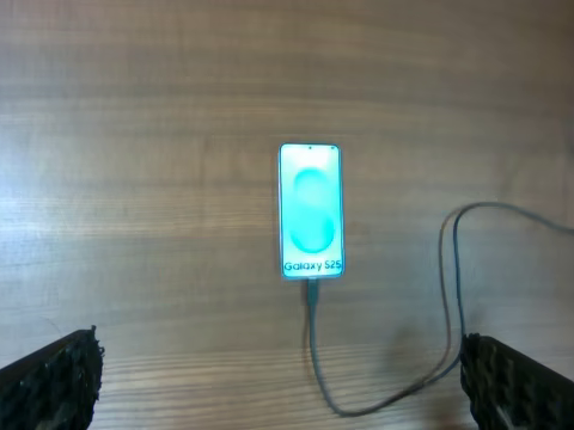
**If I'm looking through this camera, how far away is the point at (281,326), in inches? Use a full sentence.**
In camera coordinates, the point at (281,326) has a depth of 16.4 in.

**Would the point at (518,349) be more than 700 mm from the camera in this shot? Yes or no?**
no

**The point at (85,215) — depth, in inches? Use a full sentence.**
The point at (85,215) has a depth from the camera of 14.9 in.

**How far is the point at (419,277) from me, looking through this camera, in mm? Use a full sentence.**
The range from the camera to the point at (419,277) is 459 mm.

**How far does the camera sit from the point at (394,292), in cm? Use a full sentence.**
The camera sees the point at (394,292) at a depth of 45.0 cm.

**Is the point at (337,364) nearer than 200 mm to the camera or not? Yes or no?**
no

